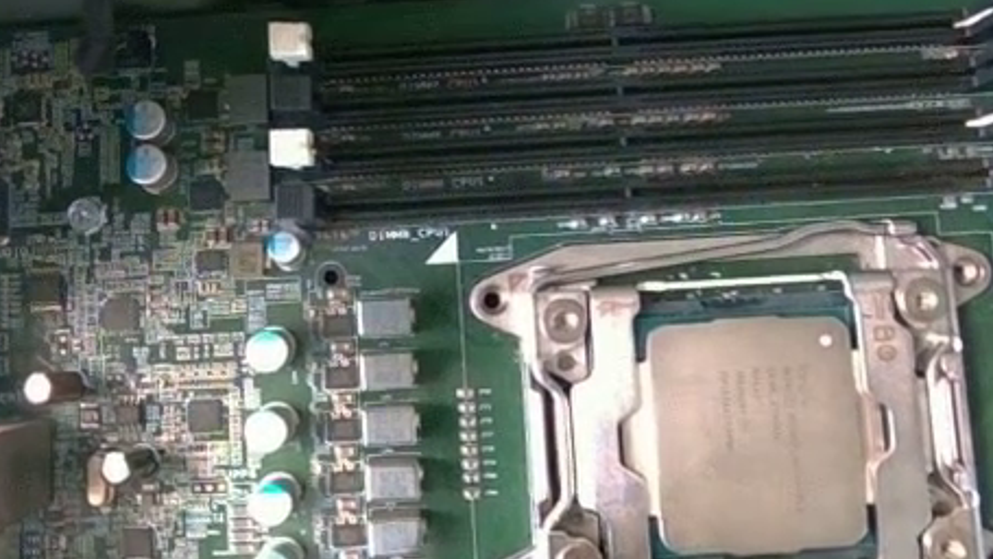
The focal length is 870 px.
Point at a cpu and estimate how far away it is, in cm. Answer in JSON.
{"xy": [754, 431], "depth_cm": 16.0}
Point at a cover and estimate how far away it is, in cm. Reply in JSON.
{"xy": [577, 435], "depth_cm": 16.3}
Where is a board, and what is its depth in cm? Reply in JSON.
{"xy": [158, 348], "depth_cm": 17.3}
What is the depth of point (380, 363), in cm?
16.5
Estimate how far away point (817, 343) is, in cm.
16.2
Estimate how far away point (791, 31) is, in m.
0.174
